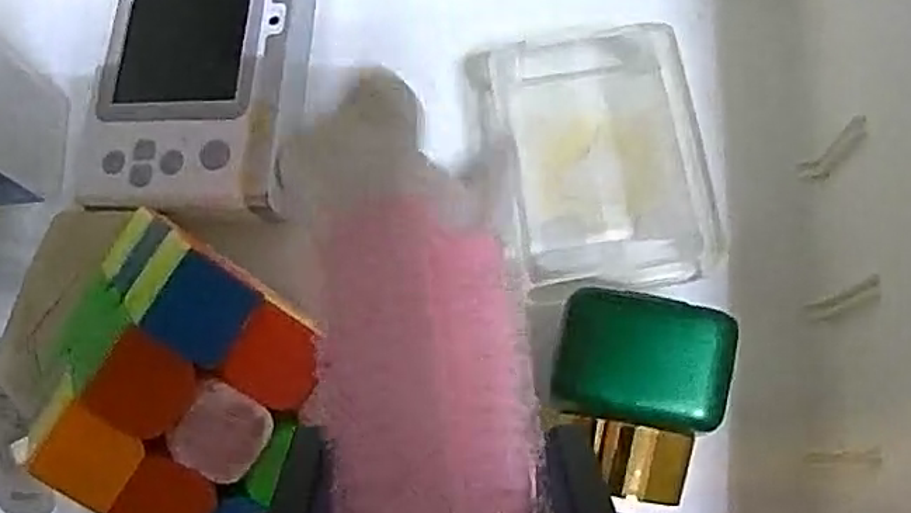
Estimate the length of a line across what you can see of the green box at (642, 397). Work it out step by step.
Actual size ≈ 3.5 cm
Endpoints: (550, 377), (724, 416)
Apparent size = √((724 − 550)² + (416 − 377)²) = 178 px
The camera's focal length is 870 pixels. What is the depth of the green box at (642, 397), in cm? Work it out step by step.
Distance = focal length × actual size ÷ apparent size = 870 × 3.5 ÷ 178 = 17.1 cm
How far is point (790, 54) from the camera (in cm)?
21.0
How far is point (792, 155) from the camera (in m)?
0.204
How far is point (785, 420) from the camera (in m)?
0.189
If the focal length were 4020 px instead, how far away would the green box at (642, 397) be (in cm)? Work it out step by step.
Distance = focal length × actual size ÷ apparent size = 4020 × 3.5 ÷ 178 = 79.0 cm
